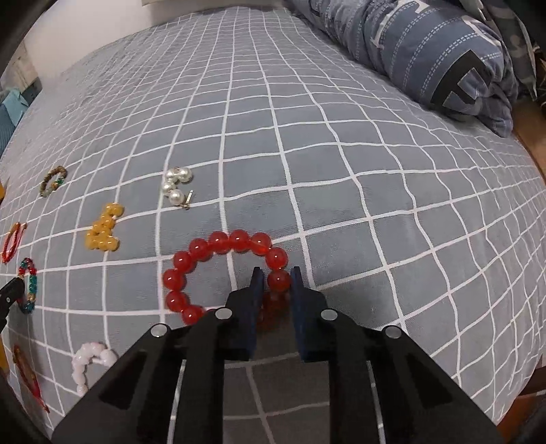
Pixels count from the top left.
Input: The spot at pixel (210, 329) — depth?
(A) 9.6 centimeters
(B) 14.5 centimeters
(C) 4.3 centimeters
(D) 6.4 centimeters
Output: (D) 6.4 centimeters
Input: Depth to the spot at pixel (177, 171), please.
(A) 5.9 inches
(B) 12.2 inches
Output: (A) 5.9 inches
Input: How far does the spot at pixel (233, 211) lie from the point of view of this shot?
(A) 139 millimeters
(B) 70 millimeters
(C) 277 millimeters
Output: (A) 139 millimeters
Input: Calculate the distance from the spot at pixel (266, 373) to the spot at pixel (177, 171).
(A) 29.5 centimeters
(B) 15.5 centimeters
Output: (B) 15.5 centimeters
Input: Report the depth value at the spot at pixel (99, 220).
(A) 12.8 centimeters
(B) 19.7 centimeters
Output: (A) 12.8 centimeters
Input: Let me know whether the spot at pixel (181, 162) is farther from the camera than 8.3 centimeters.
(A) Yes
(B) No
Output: (A) Yes
